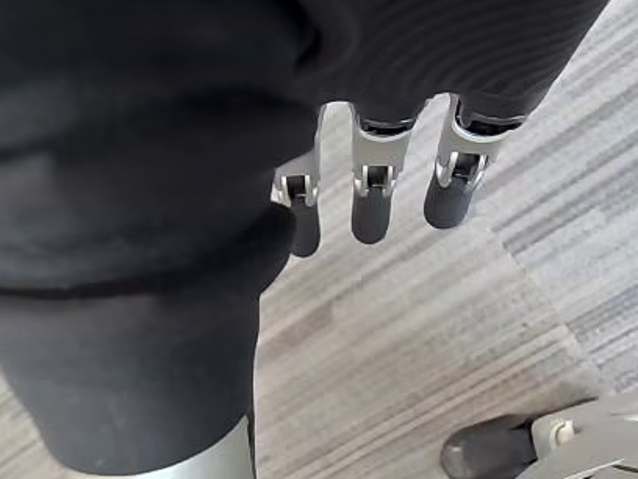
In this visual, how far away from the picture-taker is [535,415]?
47.4 cm

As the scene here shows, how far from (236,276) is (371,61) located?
0.045 metres

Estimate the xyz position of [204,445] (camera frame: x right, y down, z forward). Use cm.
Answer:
(-1.7, 3.0, 6.6)

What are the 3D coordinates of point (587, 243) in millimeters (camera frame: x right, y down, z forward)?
(285, 5, 507)

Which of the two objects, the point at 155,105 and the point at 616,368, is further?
the point at 616,368

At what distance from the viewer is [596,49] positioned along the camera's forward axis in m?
0.555

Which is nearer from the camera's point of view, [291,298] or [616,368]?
[616,368]

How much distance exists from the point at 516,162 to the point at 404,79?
20.22 inches

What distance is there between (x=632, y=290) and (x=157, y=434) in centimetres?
54.2

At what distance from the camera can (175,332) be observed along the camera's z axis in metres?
0.057

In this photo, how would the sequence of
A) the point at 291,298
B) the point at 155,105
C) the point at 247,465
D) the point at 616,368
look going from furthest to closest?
the point at 291,298 → the point at 616,368 → the point at 247,465 → the point at 155,105

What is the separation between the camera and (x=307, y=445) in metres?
0.550

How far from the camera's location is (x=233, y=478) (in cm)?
7.1

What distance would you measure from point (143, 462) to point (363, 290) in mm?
519

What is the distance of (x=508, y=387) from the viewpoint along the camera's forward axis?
49.6 centimetres

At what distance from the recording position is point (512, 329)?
510 mm

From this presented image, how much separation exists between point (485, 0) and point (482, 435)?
49.1 cm

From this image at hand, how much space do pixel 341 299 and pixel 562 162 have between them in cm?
29.4

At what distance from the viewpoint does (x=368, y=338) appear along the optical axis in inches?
21.97

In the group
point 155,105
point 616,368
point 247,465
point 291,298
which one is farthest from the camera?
point 291,298

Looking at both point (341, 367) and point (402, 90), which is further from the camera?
point (341, 367)

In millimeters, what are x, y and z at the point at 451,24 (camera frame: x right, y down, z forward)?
(20, -33, 76)

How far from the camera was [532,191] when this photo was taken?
539mm
